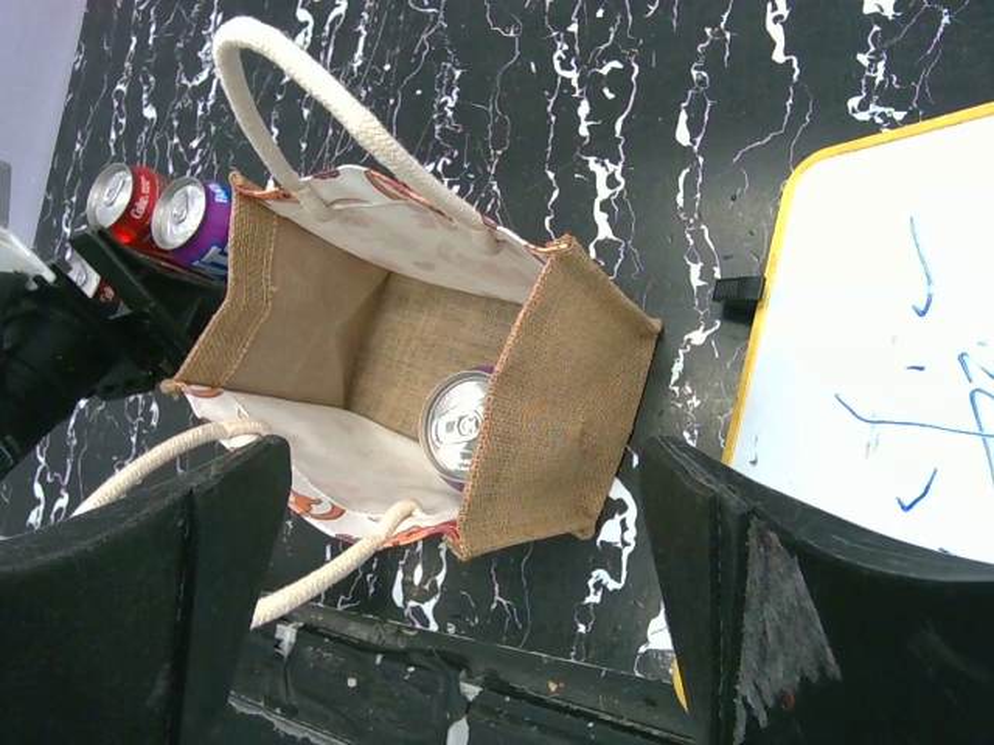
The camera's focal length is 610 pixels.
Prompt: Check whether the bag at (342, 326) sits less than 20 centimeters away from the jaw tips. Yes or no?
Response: No.

